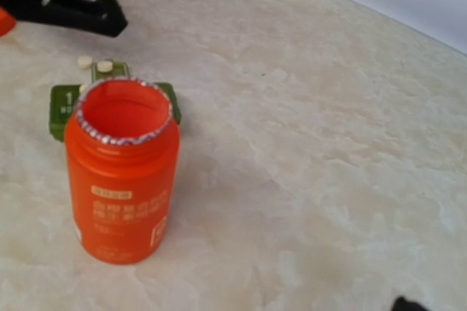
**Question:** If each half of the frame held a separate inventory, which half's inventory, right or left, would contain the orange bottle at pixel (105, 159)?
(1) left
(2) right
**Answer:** 1

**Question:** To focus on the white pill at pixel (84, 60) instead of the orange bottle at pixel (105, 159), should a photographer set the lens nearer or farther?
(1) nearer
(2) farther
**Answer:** 2

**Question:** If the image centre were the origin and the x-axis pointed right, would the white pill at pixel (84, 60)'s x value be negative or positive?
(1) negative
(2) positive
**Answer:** 1

